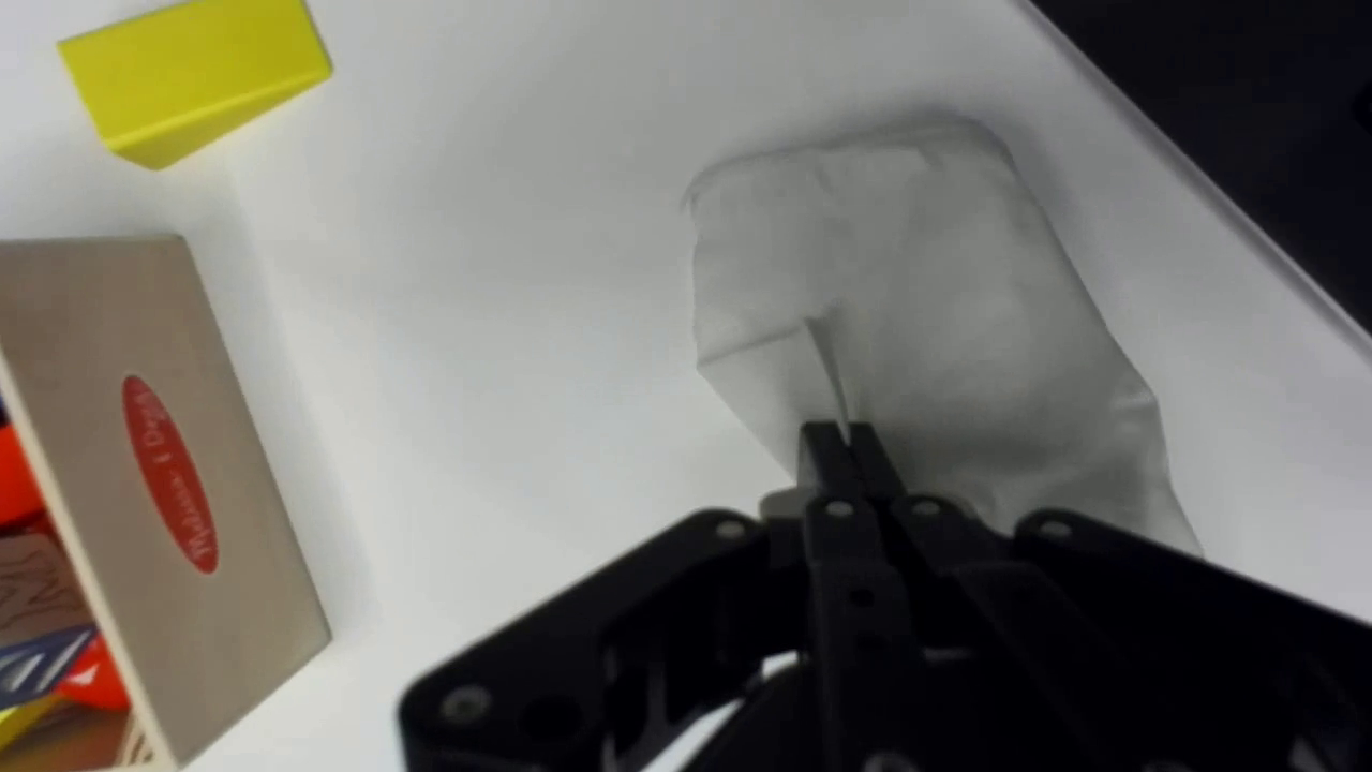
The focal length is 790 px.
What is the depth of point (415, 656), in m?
0.25
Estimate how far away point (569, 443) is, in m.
0.23
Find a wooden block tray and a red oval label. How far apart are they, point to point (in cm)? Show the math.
Wooden block tray: at (230, 515), depth ~ 22.2 cm
Red oval label: at (169, 473), depth ~ 20.5 cm
Gap in the image plane ~ 1.5 cm
Depth gap = 22.2 - 20.5 = 1.7 cm
Distance = sqrt(gap in the image plane**2 + depth gap**2) = sqrt(1.5**2 + 1.7**2) = 2.3 cm
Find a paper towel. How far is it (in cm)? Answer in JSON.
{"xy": [965, 300], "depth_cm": 16.9}
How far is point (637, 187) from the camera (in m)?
0.20
